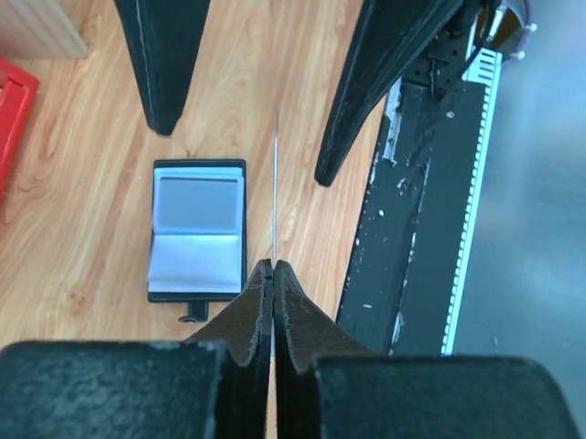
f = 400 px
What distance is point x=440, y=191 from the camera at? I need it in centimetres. About 46.3cm from the camera.
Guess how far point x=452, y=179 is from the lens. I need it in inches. Somewhere near 18.4in.
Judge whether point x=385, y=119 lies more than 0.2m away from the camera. Yes.
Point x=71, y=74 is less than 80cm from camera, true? Yes.
